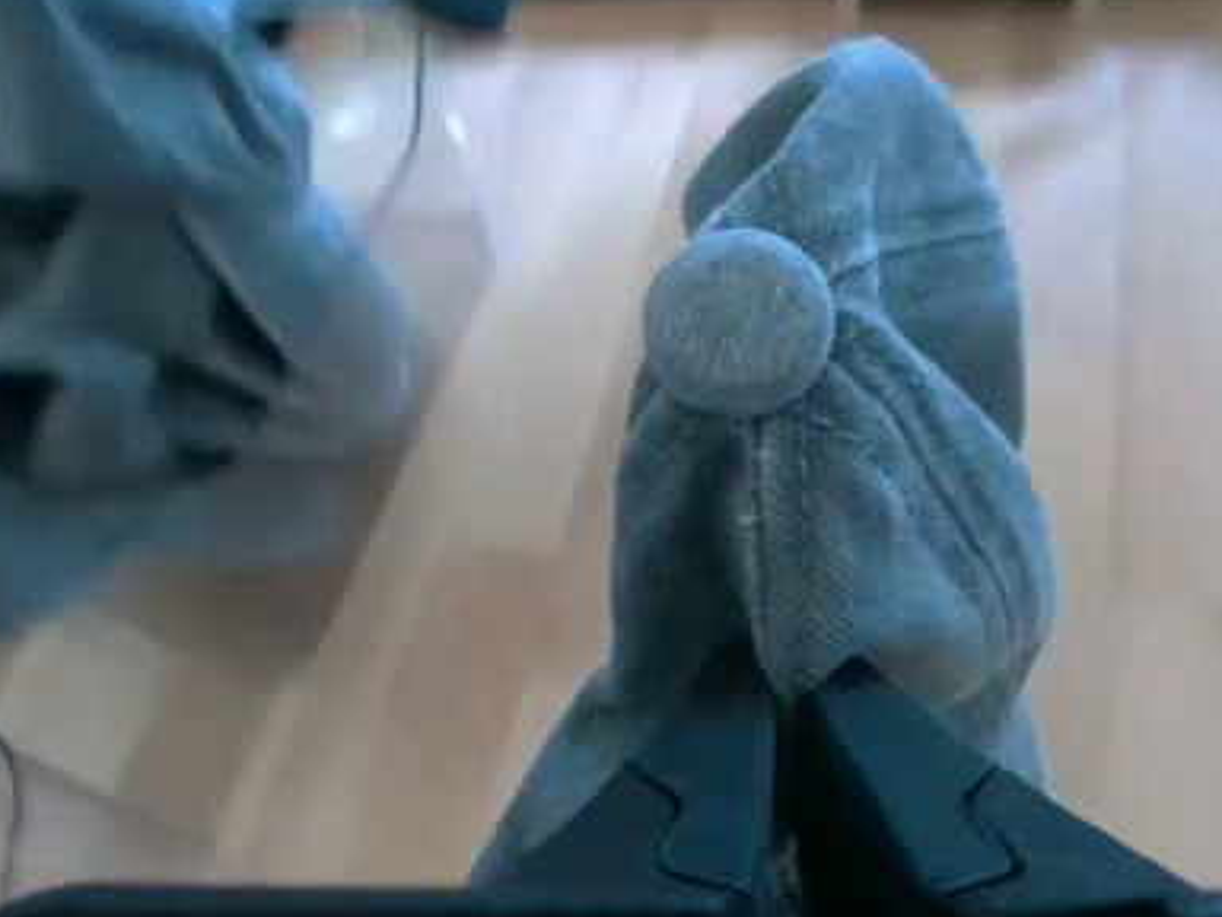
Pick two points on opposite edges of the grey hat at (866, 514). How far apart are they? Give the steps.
Real size ≈ 5.0 cm
Edge pixels: (626, 442), (1053, 570)
Size in the image = sqrt((1053 - 626)^2 + (570 - 442)^2) = 446 px
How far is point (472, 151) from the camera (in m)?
0.492
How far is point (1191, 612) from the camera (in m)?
0.320
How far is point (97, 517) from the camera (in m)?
0.277
